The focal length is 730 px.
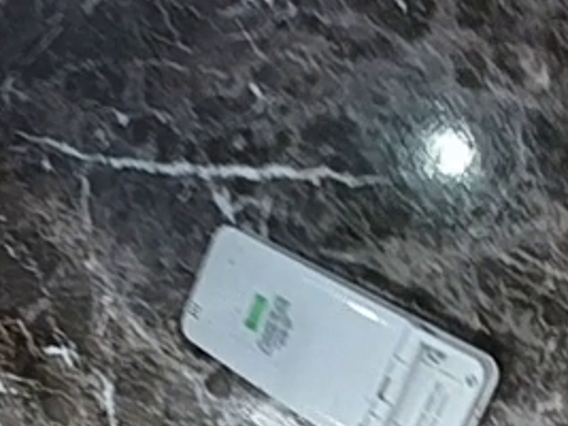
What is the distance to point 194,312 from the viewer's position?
0.319 meters

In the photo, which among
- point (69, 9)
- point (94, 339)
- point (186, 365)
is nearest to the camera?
point (186, 365)

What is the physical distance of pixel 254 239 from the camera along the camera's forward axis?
310 millimetres

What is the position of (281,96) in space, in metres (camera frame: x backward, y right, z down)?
(-0.334, -0.001, -0.053)

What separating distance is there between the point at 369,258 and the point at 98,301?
167mm

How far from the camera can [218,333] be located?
30.9cm

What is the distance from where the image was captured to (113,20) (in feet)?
1.384

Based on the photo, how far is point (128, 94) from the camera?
399 millimetres

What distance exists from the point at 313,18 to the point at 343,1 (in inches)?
0.66

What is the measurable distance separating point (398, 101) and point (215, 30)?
0.119 metres

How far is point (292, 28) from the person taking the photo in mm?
337

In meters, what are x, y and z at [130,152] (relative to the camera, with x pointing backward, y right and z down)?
(-0.390, -0.083, -0.033)

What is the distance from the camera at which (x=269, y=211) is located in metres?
0.327

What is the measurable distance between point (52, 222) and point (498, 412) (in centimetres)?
28.5

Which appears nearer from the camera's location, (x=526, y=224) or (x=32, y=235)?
(x=526, y=224)

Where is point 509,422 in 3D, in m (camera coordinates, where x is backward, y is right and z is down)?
(-0.247, 0.081, 0.076)

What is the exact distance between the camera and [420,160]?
0.942ft

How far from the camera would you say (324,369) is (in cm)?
27.6

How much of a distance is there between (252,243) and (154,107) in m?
0.118

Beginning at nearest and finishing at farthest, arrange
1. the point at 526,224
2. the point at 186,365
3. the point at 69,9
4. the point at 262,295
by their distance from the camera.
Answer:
the point at 526,224 → the point at 262,295 → the point at 186,365 → the point at 69,9

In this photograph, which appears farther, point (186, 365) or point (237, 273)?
point (186, 365)

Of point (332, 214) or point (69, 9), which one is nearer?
point (332, 214)
